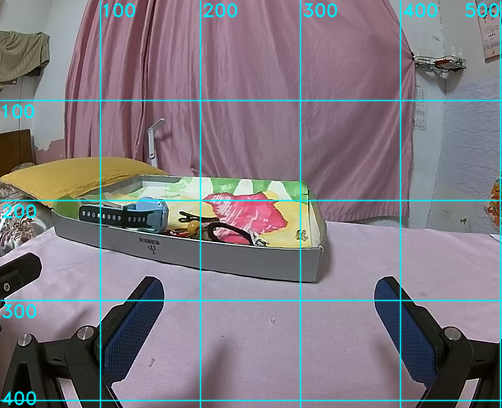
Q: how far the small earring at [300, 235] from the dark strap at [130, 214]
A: about 20.5 centimetres
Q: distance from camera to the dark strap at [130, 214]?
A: about 24.1 centimetres
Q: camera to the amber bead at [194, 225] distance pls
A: about 27.8 centimetres
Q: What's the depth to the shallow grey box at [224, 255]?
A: about 22.1 centimetres
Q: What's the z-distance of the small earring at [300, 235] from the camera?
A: about 31.4 centimetres
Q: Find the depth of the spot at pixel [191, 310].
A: about 18.0 centimetres
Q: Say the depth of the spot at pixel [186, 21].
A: about 123.5 centimetres
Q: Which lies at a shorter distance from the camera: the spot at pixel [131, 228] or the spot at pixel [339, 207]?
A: the spot at pixel [131, 228]
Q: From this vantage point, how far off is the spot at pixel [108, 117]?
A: about 149.8 centimetres
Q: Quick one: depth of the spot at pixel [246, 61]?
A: about 123.8 centimetres
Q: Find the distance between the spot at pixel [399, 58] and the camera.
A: about 105.9 centimetres
